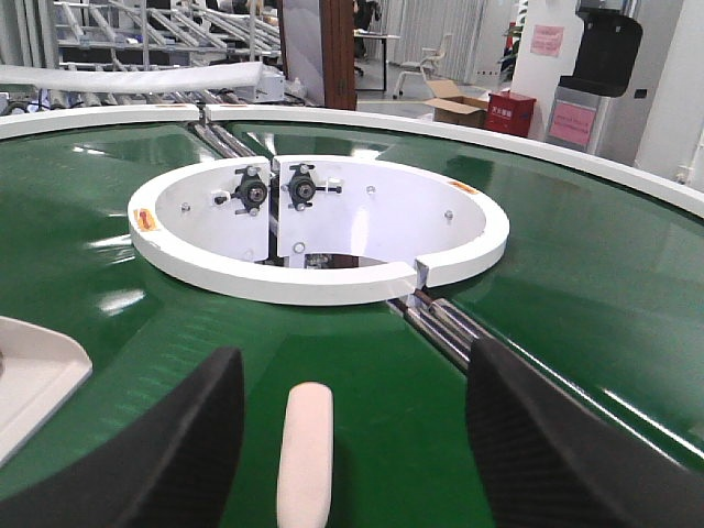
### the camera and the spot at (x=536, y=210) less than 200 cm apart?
yes

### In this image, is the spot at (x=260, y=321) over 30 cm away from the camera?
yes

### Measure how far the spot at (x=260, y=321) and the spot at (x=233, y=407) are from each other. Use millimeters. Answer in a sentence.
The spot at (x=233, y=407) lies at a distance from the spot at (x=260, y=321) of about 552 mm.

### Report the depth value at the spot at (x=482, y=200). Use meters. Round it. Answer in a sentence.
The spot at (x=482, y=200) lies at roughly 1.03 m from the camera.

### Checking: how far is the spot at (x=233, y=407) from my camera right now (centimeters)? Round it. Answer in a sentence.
From the viewpoint of this photo, the spot at (x=233, y=407) is 11 cm away.

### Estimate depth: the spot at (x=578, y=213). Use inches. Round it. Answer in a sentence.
Looking through the camera, the spot at (x=578, y=213) is about 45 in away.

